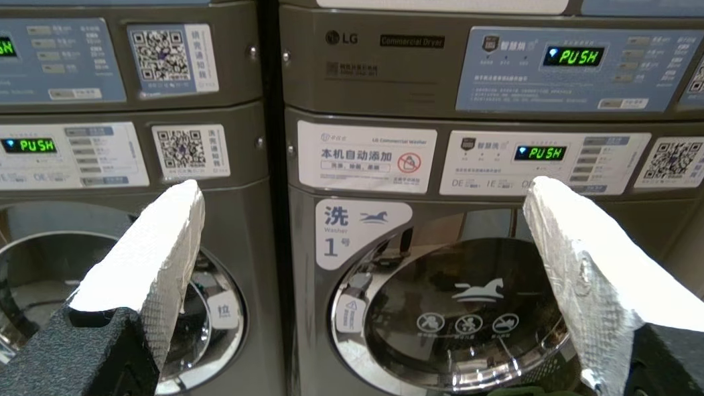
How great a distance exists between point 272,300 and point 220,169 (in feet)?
1.071

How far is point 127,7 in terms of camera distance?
504mm

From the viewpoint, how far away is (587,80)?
1.852 feet

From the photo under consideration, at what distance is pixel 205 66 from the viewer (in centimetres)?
55.9

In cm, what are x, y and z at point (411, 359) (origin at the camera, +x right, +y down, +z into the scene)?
(12.6, 34.0, 92.5)

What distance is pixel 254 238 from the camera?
0.751 m

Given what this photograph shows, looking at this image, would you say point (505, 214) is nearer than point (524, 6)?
No

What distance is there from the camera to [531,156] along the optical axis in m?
0.629

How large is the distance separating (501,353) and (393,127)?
0.591 meters

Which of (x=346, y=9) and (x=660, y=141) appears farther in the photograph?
(x=660, y=141)

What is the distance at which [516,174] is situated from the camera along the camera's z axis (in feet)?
2.126

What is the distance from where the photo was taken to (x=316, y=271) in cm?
76.9

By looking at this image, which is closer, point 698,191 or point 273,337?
point 698,191

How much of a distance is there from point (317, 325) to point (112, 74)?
1.859 ft

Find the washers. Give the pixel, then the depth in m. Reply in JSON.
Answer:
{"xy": [455, 327], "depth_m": 0.873}

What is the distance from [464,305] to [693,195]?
0.404 metres

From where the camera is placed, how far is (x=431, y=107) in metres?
0.582

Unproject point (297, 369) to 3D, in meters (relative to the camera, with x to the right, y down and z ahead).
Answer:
(-0.136, 0.434, 1.098)
